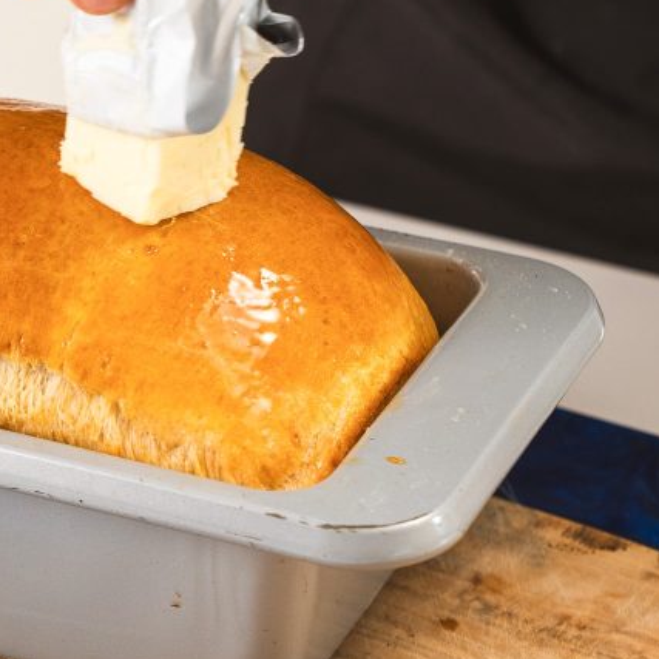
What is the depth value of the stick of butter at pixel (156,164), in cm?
I'd say 59.8 cm.
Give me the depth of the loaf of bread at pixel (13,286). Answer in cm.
Roughly 61.0 cm.
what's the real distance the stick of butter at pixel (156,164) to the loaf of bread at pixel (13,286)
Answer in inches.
Somewhere around 1.8 in.
